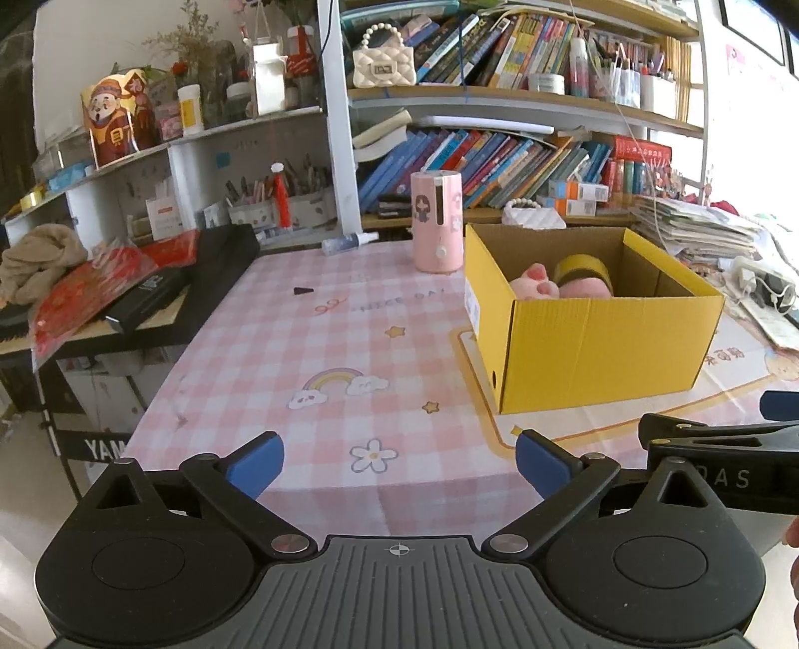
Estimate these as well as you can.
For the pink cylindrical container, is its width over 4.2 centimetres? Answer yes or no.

Yes

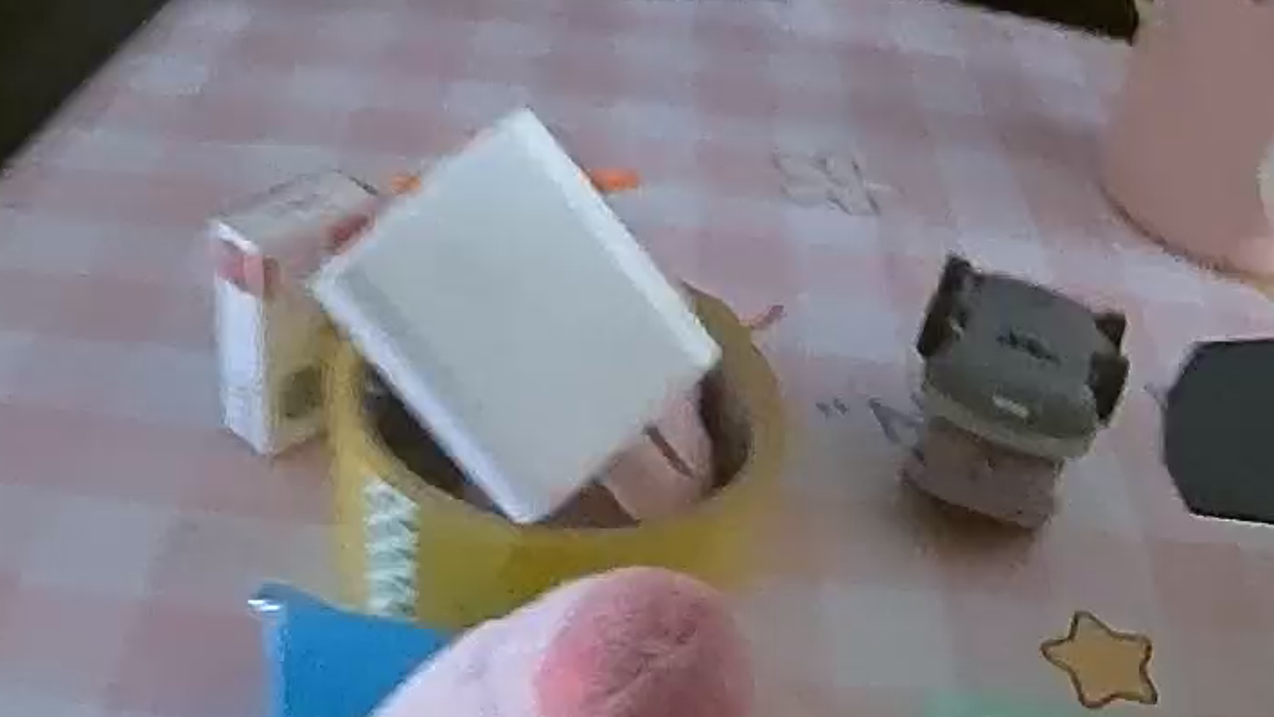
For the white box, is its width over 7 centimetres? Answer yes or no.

No

